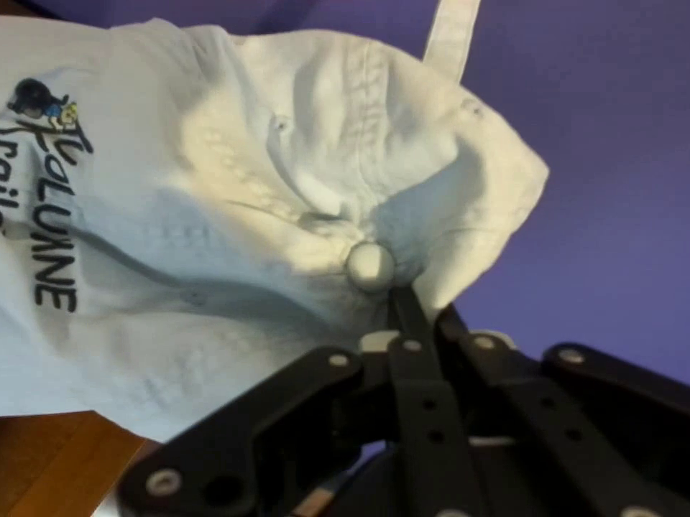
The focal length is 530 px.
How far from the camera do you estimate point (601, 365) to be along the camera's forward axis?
0.389ft

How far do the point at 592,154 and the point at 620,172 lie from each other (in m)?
0.020

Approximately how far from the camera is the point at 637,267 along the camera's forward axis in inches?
13.80

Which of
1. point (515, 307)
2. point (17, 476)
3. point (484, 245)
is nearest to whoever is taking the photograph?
point (484, 245)

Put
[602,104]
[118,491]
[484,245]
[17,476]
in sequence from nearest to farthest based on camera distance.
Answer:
[118,491]
[484,245]
[17,476]
[602,104]

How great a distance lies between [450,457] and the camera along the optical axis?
0.082m

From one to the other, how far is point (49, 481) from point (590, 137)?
1.145 feet

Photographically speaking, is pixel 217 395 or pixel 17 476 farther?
pixel 17 476

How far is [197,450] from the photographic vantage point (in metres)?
0.090

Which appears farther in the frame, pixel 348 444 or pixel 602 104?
pixel 602 104

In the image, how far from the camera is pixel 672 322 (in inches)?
14.27

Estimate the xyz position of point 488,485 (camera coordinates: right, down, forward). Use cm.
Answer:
(2.3, 3.6, 8.5)

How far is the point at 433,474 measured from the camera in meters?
0.077

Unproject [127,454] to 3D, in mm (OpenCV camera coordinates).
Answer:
(-114, 103, 271)

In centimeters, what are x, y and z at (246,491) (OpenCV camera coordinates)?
(-1.6, 3.8, 8.4)

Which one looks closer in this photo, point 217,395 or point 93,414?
point 217,395

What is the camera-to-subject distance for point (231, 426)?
96 millimetres

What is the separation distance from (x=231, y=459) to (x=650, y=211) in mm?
325

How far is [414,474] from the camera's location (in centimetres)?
7.7

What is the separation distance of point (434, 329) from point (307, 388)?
0.046m

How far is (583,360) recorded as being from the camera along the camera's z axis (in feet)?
0.393

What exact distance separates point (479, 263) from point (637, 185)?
0.752ft

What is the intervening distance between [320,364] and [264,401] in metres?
0.018
